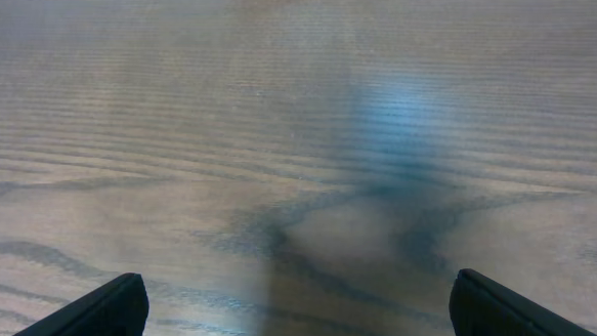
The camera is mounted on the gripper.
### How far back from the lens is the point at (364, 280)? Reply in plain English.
The camera sees the point at (364, 280) at a depth of 18.4 centimeters.

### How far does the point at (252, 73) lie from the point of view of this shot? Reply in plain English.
Relative to the camera, the point at (252, 73) sits at a depth of 25.1 centimeters.

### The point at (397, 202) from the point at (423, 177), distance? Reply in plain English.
Straight-line distance, the point at (397, 202) to the point at (423, 177): 2.3 centimeters.

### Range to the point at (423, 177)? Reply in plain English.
The camera is separated from the point at (423, 177) by 20.6 centimeters.

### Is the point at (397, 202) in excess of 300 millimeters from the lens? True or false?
False

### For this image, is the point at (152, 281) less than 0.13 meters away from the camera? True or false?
False

